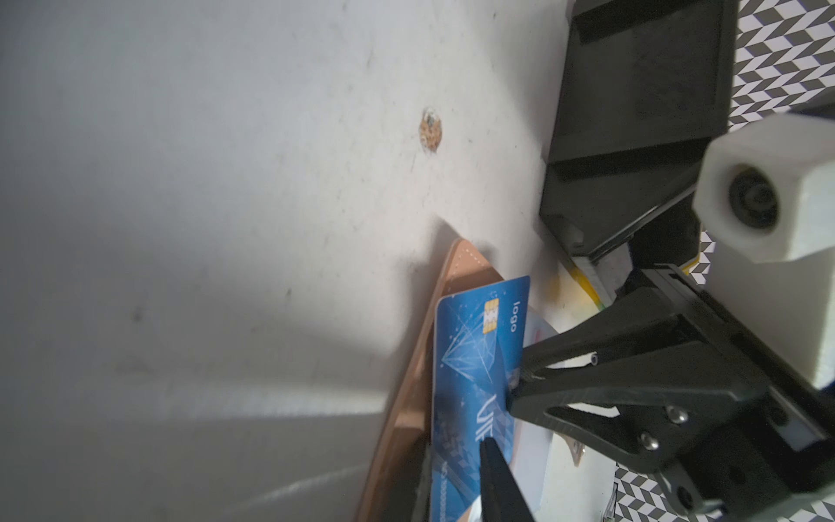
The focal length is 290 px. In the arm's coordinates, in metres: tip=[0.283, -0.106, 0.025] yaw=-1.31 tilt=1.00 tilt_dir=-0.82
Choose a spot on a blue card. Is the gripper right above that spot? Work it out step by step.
Blue card: at (475, 362)
Where the gripper would land: (433, 439)
Offset right in the image ~ 0.018 m
Offset up in the image ~ 0.020 m
Image right, in the arm's axes = (cos(yaw), sin(yaw)) = (cos(-1.31), sin(-1.31)) = (0.258, -0.966)
Image up, in the arm's axes = (-sin(yaw), cos(yaw)) = (0.966, 0.258)
Move = offset right * image right + offset up * image up = 0.018 * (0.258, -0.966) + 0.020 * (0.966, 0.258) = (0.024, -0.012) m
New position = tip + move = (0.283, -0.106) + (0.024, -0.012) = (0.307, -0.118) m
Length of the move = sqrt(0.024**2 + (-0.012)**2) = 0.027 m
Lined up (within 0.02 m)? 0.027 >= 0.02, so no
